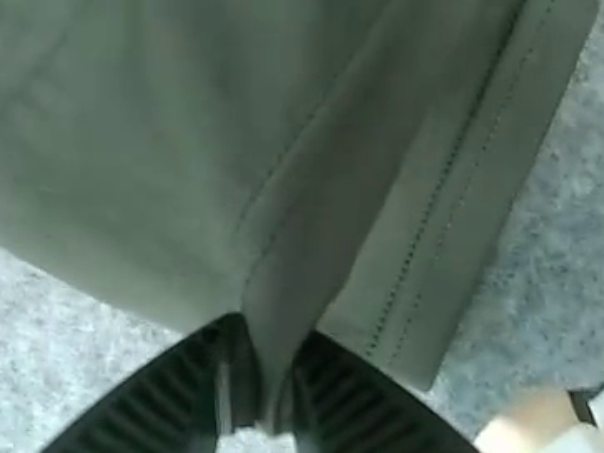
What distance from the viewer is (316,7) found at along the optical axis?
17.5 centimetres

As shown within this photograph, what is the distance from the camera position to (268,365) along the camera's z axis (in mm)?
124

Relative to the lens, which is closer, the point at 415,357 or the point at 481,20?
the point at 481,20

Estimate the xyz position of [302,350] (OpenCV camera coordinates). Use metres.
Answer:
(0.000, 0.021, 0.125)

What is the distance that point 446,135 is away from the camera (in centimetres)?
18.1

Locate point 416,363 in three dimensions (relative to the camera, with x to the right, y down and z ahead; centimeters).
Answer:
(3.1, 3.6, 20.1)

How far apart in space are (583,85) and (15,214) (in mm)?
149

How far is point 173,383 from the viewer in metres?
0.112

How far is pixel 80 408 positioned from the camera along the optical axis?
23.4 cm

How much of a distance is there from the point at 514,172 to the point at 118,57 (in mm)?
102

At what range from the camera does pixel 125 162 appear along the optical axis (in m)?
0.192

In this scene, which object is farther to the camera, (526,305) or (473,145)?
(526,305)

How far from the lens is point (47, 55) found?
187 mm

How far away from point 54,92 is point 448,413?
0.464 ft

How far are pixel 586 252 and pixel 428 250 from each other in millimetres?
47

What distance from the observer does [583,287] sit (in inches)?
8.10

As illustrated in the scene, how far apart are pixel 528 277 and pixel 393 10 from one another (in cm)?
8.3

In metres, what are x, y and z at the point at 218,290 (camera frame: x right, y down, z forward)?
(-0.022, 0.017, 0.199)

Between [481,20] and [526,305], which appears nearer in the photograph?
[481,20]

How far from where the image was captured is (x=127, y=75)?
18.6 centimetres

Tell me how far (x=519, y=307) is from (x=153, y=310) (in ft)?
0.331
